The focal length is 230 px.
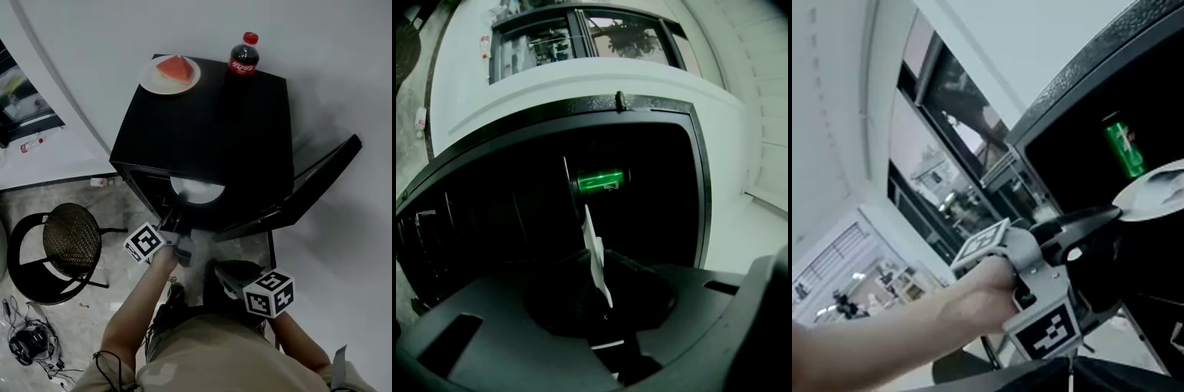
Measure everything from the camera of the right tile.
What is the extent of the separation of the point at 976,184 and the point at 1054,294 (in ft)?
5.288

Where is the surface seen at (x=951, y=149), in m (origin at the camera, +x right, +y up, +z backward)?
(-0.268, 0.340, -1.739)

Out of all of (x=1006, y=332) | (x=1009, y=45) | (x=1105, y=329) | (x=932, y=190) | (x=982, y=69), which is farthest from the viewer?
(x=932, y=190)

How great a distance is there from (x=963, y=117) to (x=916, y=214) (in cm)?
215.9

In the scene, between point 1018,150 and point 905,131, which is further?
point 905,131

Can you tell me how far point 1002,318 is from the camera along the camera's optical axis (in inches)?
6.99

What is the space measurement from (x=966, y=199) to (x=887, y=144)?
43.97 inches

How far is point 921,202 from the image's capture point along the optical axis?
10.483 feet

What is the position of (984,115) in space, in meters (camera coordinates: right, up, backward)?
(-0.036, 0.483, -1.423)

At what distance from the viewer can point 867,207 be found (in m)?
4.300

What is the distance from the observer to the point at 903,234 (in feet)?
12.883

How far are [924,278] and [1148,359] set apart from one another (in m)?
4.591

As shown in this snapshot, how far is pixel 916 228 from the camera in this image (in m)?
3.897

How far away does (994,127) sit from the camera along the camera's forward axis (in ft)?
4.658

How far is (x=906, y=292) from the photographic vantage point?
4607 mm

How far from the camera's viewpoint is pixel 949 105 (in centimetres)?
158.2

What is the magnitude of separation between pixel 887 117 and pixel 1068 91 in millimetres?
2331

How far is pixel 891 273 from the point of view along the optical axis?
4.679 metres

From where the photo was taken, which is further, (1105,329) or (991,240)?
(1105,329)

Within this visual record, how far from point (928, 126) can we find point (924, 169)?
0.780 meters

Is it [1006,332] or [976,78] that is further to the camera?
[976,78]

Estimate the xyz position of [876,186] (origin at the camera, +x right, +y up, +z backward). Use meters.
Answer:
(-1.876, 0.207, -3.970)

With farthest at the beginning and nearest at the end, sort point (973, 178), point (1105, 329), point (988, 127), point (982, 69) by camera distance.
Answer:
point (973, 178)
point (988, 127)
point (1105, 329)
point (982, 69)
